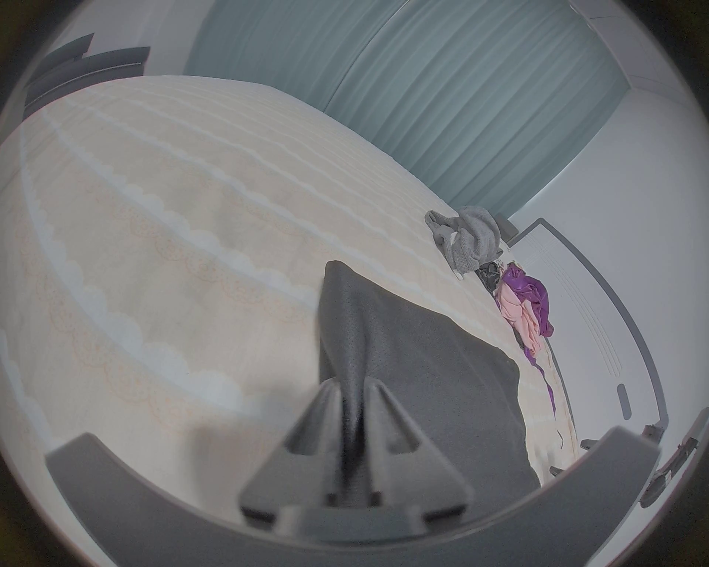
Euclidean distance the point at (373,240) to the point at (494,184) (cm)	165.4
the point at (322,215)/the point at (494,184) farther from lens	point at (494,184)
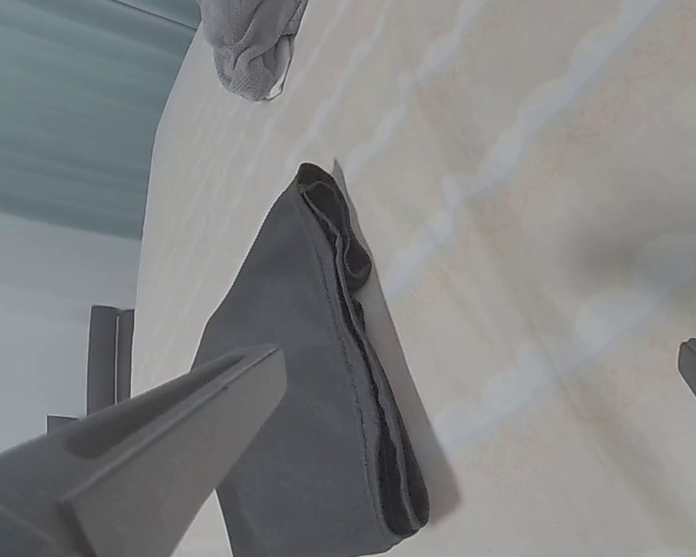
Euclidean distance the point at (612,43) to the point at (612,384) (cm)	11.6
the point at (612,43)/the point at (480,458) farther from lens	point at (480,458)
